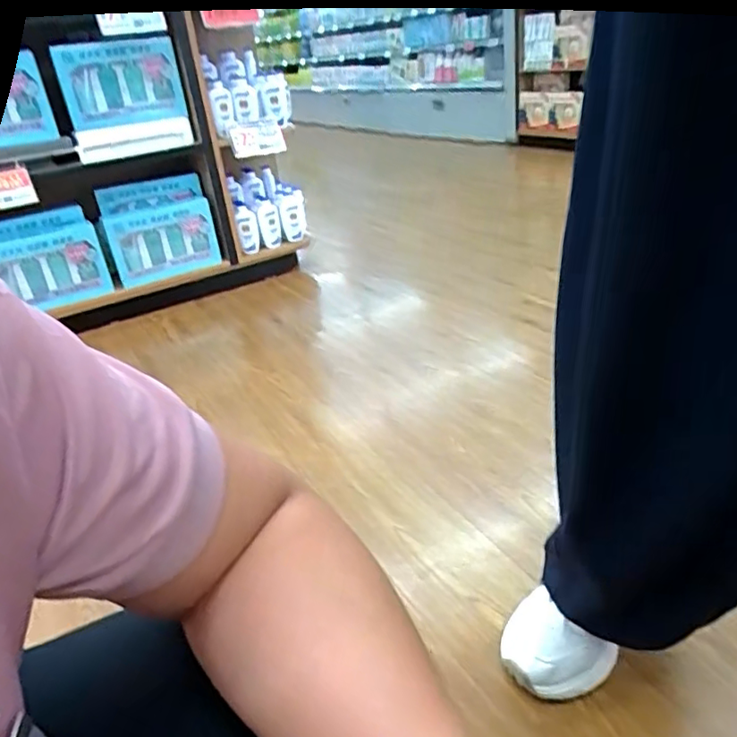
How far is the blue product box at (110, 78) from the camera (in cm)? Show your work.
Edges: (60, 88), (179, 72)
Physical size ~ 32.8 cm
Size in pixels = sqrt((179 - 60)**2 + (88 - 72)**2) = 120 px
Focal length ~ 590 px
Depth = focal length * physical size / size in pixels = 590 * 32.8 / 120 = 161.3 cm
